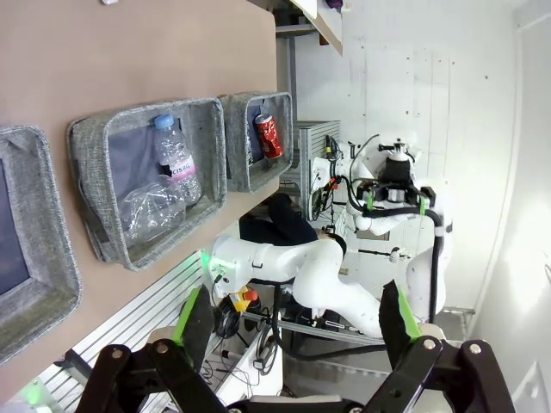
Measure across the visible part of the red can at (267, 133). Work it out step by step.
Physical span ≈ 13.6 cm
Endpoints: (262, 114), (274, 159)
Apparent span = √((274 − 262)² + (159 − 114)²) = 47 px
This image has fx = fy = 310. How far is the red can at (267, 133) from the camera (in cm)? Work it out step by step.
Distance from the camera = focal length × physical span / apparent span = 310 × 13.6 / 47 = 89.7 cm
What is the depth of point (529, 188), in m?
2.370
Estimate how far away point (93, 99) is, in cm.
37.6
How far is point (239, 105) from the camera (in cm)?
63.1
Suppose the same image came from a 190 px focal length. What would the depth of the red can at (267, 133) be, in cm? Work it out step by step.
Distance from the camera = focal length × physical span / apparent span = 190 × 13.6 / 47 = 55.0 cm
